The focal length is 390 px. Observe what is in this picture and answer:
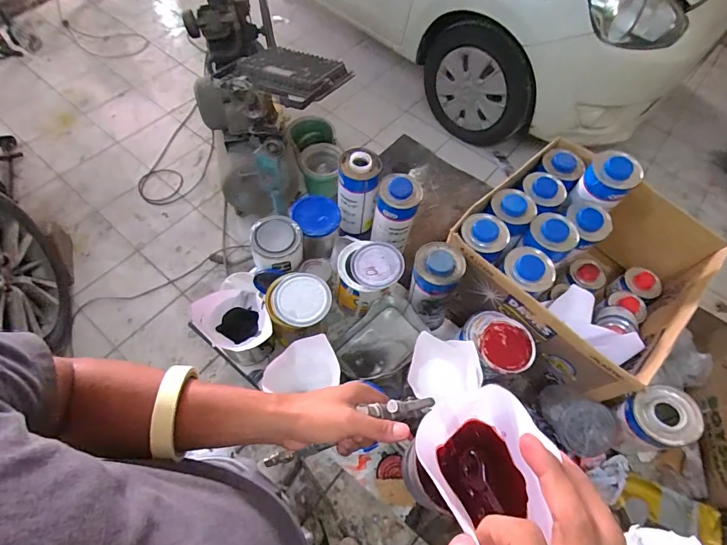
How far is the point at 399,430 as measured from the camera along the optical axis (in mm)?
373

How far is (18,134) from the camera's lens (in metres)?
2.102

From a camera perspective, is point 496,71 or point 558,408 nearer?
point 558,408

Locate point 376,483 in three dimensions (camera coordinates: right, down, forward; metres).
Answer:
(0.021, 0.358, 0.663)

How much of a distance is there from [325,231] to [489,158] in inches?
67.80

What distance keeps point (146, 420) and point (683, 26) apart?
2233 millimetres

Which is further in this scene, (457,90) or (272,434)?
(457,90)

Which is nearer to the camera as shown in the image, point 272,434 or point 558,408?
point 272,434

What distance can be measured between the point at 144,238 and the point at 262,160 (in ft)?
3.847

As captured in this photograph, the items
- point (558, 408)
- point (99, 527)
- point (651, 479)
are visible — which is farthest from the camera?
point (651, 479)

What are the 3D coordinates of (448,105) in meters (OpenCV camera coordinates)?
(0.471, -0.929, 2.180)

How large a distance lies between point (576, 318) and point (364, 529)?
986mm

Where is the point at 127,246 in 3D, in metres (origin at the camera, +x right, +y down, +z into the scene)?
(-1.106, -0.122, 1.829)

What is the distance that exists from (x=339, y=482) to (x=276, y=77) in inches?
48.94

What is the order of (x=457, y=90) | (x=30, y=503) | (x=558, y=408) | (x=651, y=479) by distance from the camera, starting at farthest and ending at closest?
1. (x=457, y=90)
2. (x=651, y=479)
3. (x=558, y=408)
4. (x=30, y=503)

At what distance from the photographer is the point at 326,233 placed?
0.796 metres

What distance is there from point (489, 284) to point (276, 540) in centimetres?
49.8

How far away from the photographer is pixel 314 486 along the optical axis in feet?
4.328

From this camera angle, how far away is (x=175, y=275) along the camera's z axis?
169.3cm

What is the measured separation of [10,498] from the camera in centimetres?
19.4

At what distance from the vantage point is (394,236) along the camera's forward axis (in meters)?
0.803

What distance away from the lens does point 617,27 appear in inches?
62.44

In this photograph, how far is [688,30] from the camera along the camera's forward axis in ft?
5.310
